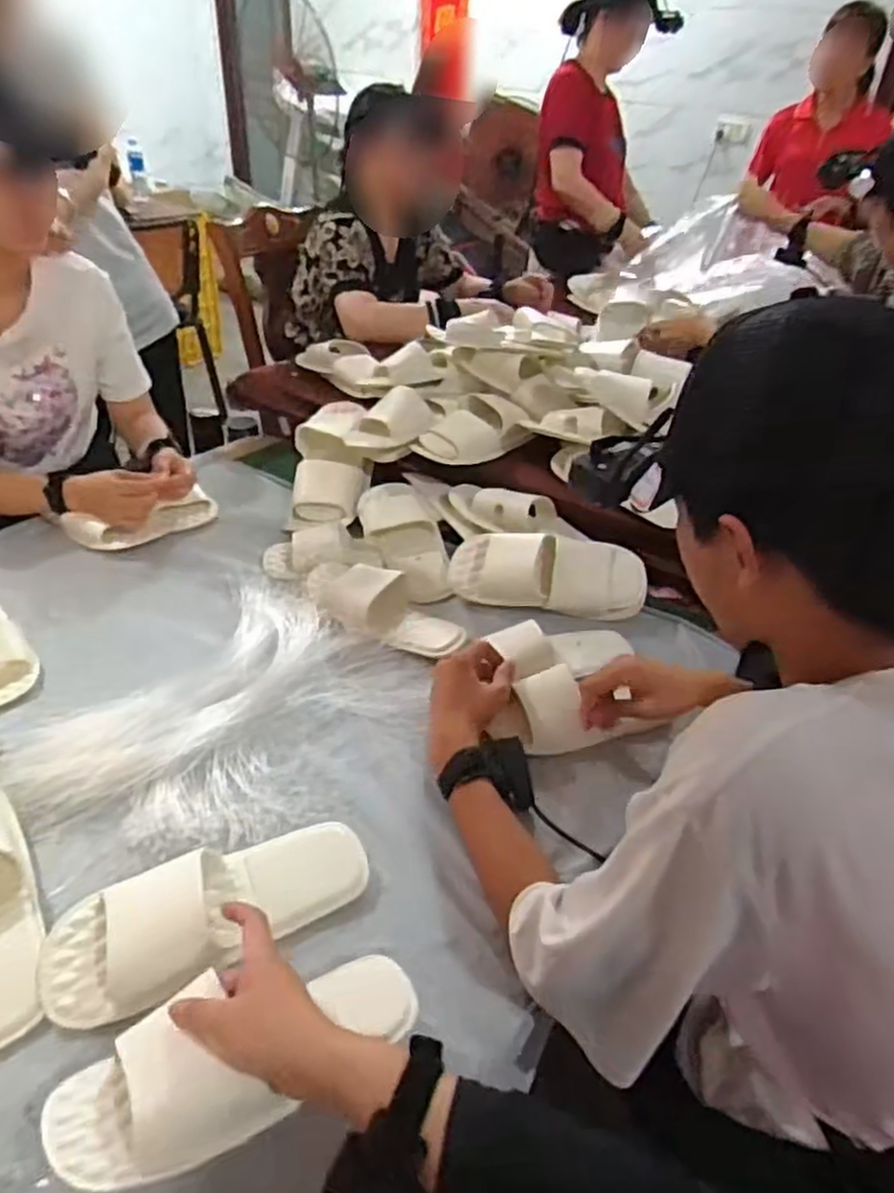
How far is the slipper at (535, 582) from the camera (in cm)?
98.3
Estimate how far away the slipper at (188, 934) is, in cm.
60.6
